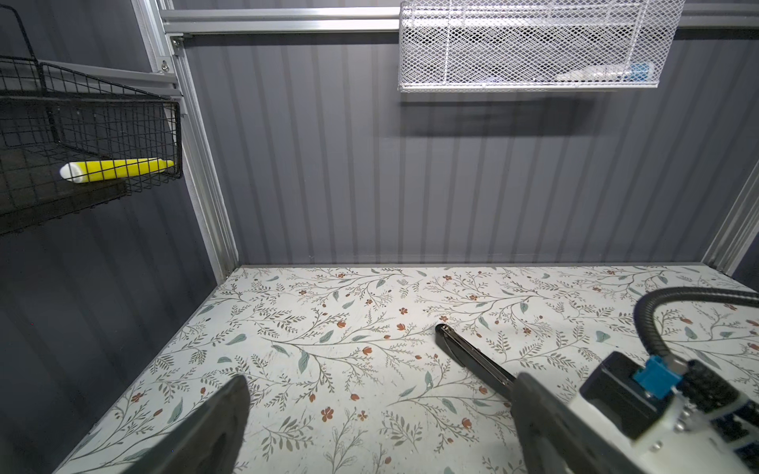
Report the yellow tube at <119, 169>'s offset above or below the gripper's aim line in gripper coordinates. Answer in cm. up 2.7 centimeters
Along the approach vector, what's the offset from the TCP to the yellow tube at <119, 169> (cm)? 19.9 centimeters
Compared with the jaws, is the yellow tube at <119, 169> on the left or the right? left
